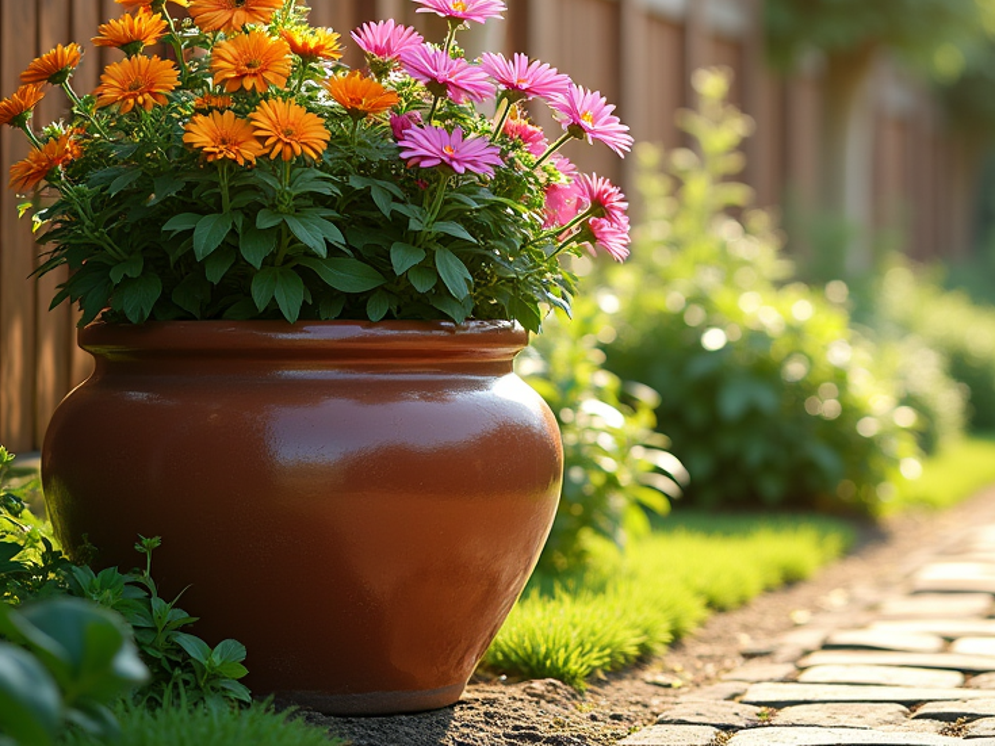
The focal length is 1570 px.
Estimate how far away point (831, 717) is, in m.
2.88
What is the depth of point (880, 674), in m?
3.21
